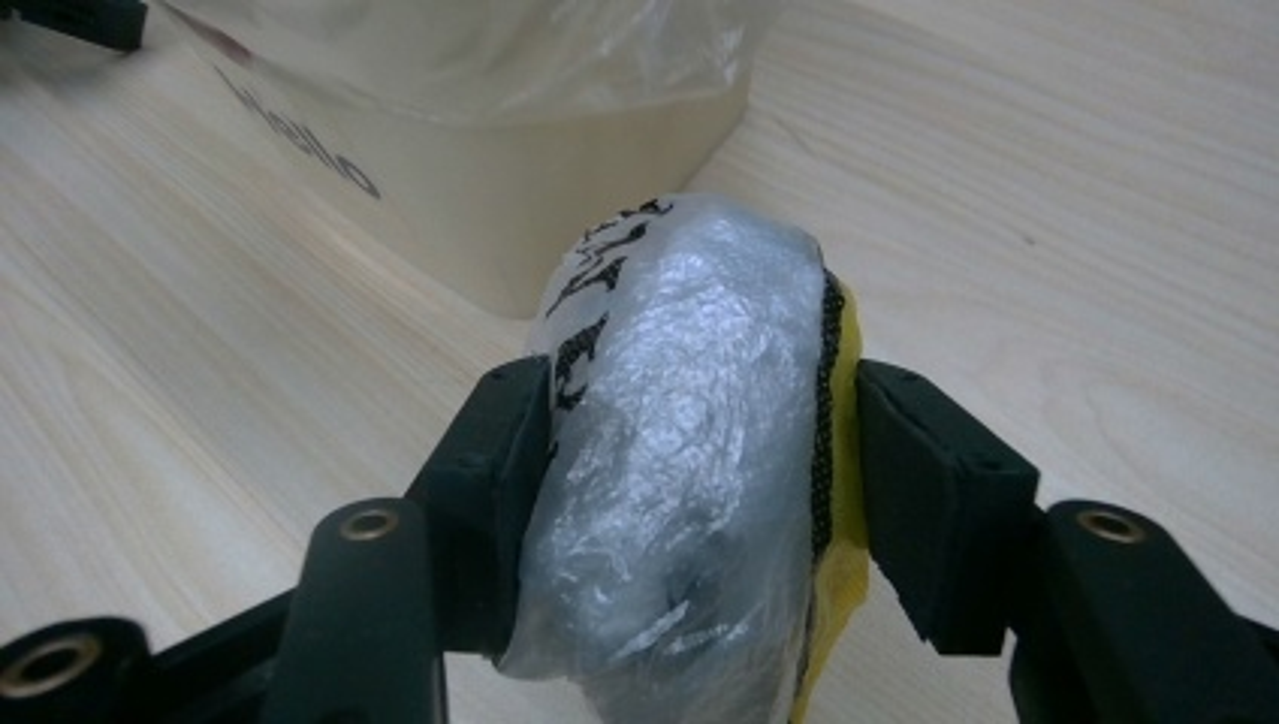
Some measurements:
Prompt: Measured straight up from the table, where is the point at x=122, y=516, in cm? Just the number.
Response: 0.0

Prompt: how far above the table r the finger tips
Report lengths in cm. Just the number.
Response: 8.3

